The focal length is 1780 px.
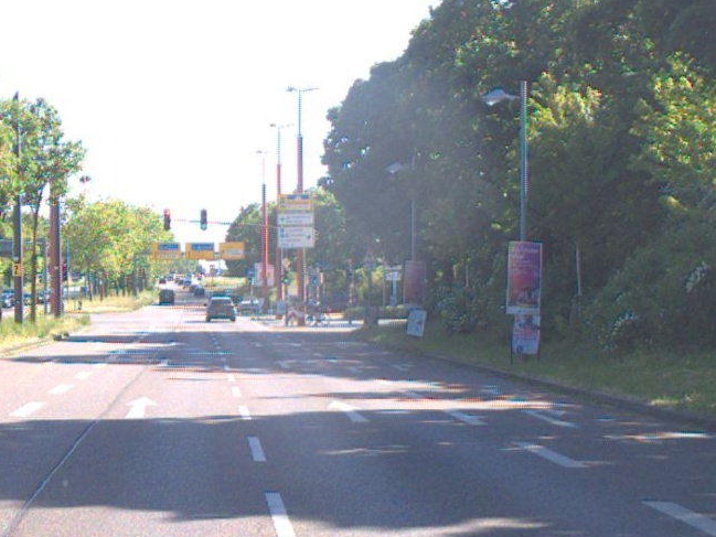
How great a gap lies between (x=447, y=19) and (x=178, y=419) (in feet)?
118

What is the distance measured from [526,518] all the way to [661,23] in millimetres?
17021

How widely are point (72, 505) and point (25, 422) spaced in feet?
27.6

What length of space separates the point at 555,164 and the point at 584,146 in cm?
102

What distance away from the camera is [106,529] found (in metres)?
11.5

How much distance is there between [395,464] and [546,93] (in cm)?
3227

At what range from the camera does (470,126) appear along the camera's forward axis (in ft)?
185

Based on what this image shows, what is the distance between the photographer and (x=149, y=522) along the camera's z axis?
39.7 feet

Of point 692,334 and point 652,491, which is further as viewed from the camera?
point 692,334

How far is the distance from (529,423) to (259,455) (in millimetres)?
6081

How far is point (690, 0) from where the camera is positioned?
26281 mm

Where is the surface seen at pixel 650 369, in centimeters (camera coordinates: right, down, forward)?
(515, 174, 3283)

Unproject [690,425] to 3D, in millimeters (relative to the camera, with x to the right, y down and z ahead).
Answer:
(4174, 1907, 23522)

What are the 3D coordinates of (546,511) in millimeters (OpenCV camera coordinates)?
(1351, 1682, 13286)

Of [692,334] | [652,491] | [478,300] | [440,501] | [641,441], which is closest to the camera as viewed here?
[440,501]

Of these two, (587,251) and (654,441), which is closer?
(654,441)

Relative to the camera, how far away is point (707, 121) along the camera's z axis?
37.0 m

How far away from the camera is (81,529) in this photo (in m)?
11.5

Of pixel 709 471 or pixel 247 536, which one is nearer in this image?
pixel 247 536

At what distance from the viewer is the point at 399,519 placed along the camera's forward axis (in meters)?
12.5

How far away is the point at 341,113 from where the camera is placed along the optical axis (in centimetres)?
8032

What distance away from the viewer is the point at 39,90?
2655 inches

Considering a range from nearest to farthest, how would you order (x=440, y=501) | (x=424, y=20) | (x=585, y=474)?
1. (x=440, y=501)
2. (x=585, y=474)
3. (x=424, y=20)
